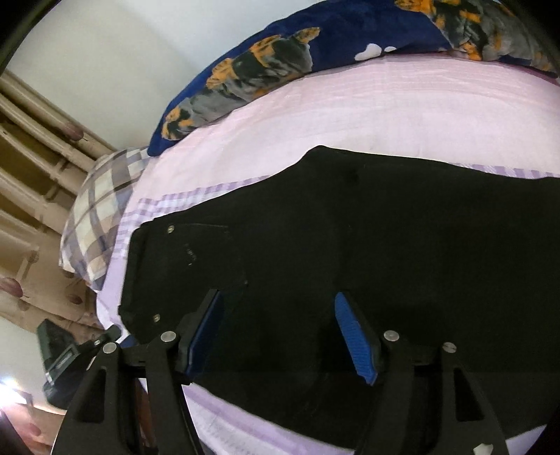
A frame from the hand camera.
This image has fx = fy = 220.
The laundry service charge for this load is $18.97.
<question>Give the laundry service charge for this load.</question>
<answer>$18.97</answer>
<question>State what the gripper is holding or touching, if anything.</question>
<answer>The gripper's fingers are open and it isn't holding anything.</answer>
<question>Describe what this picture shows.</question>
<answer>A black gripper with blue-lined fingers is positioned over a dark cloth item spread on a pink and purple checked sheet, with a blue patterned fabric behind it.</answer>
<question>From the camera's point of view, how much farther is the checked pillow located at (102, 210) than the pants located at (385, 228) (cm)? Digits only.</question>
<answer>36.9</answer>
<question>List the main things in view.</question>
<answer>Black cloth item, blue patterned fabric, pink bedding, checked fabric, gripper</answer>
